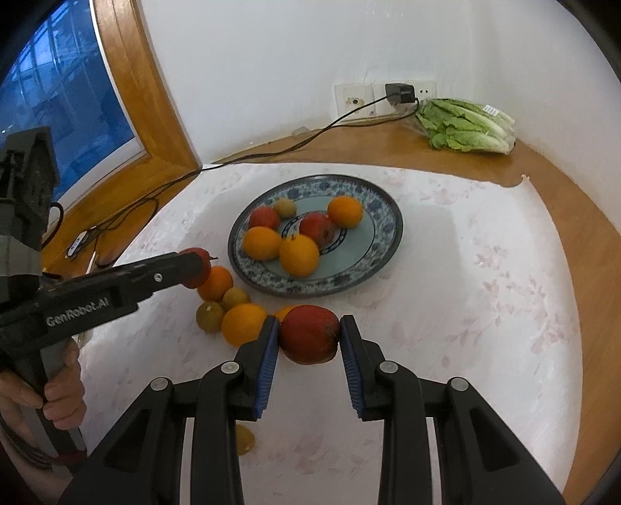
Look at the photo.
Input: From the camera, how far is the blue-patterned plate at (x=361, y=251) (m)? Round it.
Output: about 0.22 meters
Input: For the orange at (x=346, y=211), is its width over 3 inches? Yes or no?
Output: no
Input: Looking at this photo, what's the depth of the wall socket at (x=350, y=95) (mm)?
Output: about 425 millimeters
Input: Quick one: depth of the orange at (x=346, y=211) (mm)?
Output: about 218 millimeters
